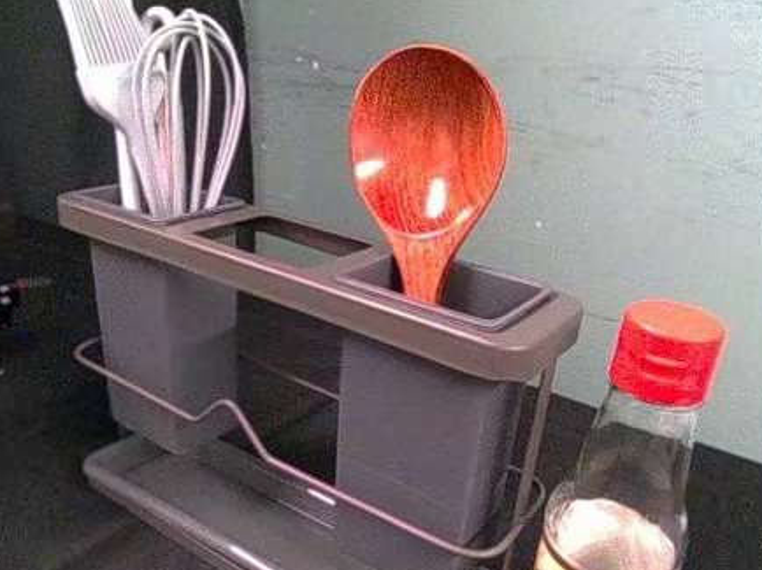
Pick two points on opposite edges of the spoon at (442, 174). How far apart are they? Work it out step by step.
True span ≈ 5.4 cm
Endpoints: (355, 174), (501, 174)
Apparent span = 501 - 355 = 146 px
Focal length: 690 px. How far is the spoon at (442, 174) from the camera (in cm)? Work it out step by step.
Distance from the camera = focal length × true span / apparent span = 690 × 5.4 / 146 = 25.5 cm
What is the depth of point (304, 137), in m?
0.914
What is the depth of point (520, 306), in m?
0.247
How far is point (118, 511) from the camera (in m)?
0.367
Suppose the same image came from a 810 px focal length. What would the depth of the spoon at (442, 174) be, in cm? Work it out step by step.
Distance from the camera = focal length × true span / apparent span = 810 × 5.4 / 146 = 30.0 cm
